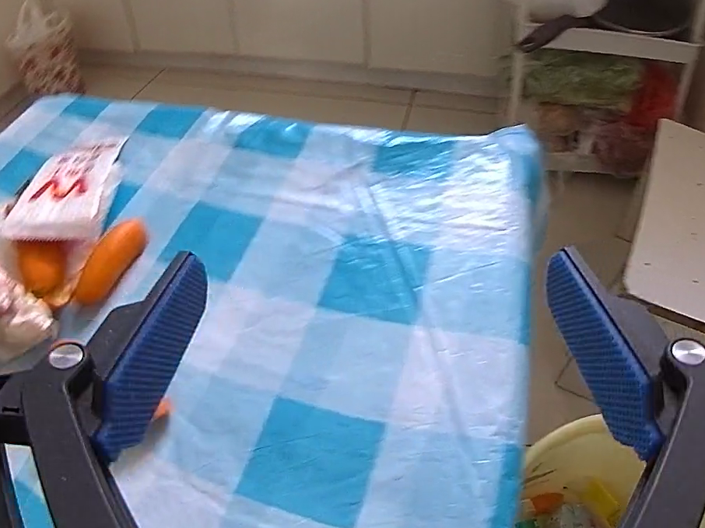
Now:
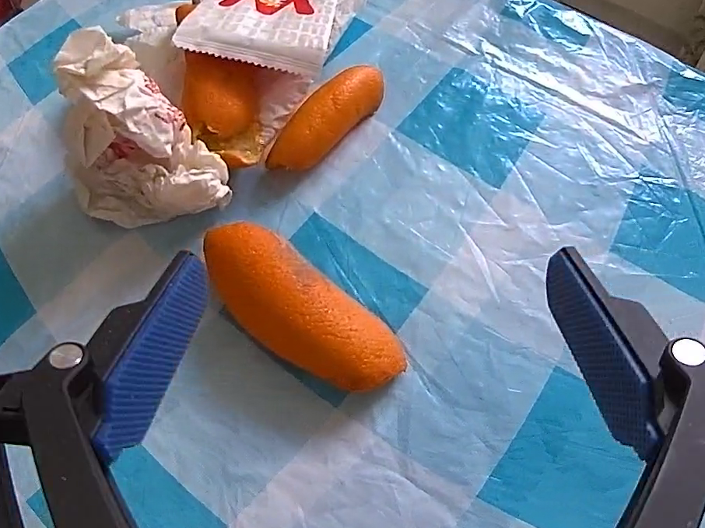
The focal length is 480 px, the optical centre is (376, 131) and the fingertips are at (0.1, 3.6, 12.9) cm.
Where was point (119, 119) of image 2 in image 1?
out of view
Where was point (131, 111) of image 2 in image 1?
out of view
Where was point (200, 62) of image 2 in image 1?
[22, 244]
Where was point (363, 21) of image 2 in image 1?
[132, 184]
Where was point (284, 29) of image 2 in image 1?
[69, 209]
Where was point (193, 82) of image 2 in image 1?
[21, 257]
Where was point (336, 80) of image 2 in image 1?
[107, 237]
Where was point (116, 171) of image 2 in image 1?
out of view
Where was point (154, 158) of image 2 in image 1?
[2, 311]
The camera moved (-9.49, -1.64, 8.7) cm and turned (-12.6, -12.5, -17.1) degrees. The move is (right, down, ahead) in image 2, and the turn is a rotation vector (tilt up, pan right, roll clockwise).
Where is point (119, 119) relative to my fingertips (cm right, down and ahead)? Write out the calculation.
Match in image 1: out of view, so can't triangulate
Depth by eye ≈ 13.8 cm
Right of the camera ≈ -8.2 cm
Down from the camera ≈ -0.4 cm
From the fingertips = (right, down, depth) − fingertips = (-8.2, -0.4, 13.8) − (0.1, 3.6, 12.9) = (-8.3, -4.0, 0.9) cm
Is that point where the fingertips would close? no
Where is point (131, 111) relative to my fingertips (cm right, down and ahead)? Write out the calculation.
Match in image 1: out of view, so can't triangulate
Depth by eye ≈ 14.1 cm
Right of the camera ≈ -8.0 cm
Down from the camera ≈ -0.6 cm
From the fingertips = (right, down, depth) − fingertips = (-8.0, -0.6, 14.1) − (0.1, 3.6, 12.9) = (-8.1, -4.2, 1.2) cm
Is that point where the fingertips would close? no
